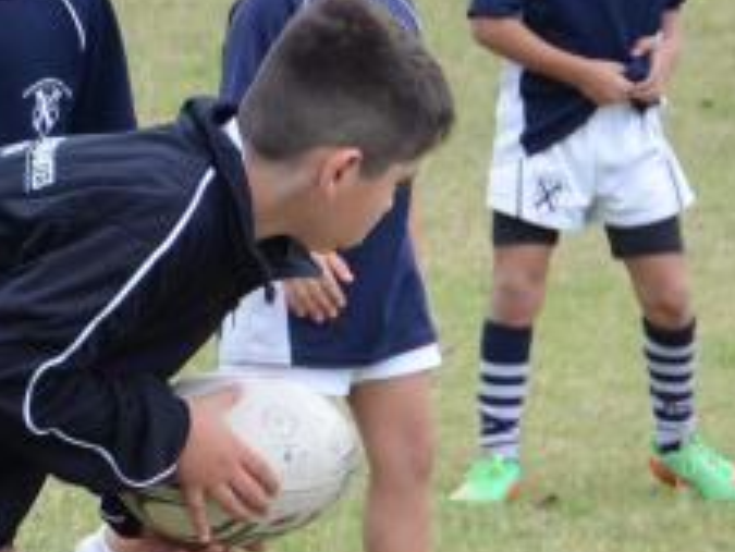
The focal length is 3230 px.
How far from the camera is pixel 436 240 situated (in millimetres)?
10776

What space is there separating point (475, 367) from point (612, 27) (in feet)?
6.03

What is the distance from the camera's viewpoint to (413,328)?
598 centimetres

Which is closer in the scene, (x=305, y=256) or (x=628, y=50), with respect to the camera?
(x=305, y=256)

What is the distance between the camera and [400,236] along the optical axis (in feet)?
19.5

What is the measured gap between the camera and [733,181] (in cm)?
1203

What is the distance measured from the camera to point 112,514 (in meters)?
4.36

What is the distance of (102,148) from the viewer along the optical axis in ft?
13.1

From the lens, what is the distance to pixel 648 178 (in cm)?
748

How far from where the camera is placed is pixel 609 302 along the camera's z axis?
9.91 m

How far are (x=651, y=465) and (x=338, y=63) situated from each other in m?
4.03

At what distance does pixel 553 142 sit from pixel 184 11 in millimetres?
8076

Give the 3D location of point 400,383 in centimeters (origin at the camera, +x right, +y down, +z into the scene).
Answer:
(6, 20, 600)

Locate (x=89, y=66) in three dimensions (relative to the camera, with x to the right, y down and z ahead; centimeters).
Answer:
(-46, -35, 535)

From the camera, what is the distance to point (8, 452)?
415cm

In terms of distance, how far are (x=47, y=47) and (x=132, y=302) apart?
147 cm

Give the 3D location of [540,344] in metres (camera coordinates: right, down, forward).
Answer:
(0.49, 0.20, 9.30)

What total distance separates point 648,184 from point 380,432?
1.65 meters

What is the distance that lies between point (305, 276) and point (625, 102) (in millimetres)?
2949
